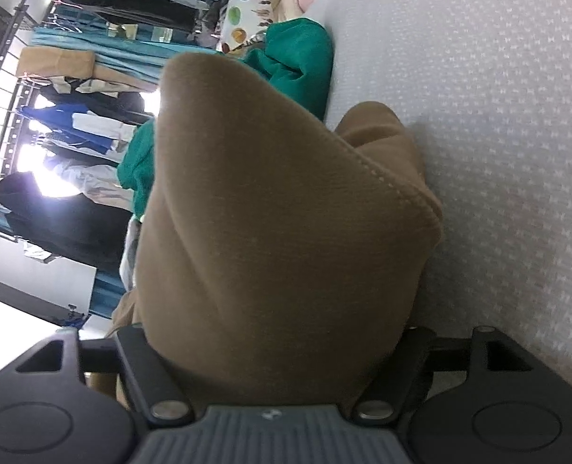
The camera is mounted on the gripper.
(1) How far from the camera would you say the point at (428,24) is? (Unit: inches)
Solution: 7.5
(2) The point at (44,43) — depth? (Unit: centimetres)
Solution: 124.1
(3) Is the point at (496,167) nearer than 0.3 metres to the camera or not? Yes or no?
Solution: Yes
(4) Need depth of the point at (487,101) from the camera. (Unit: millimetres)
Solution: 135
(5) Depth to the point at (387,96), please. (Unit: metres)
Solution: 0.234
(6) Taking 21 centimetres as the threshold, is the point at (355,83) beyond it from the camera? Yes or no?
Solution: Yes
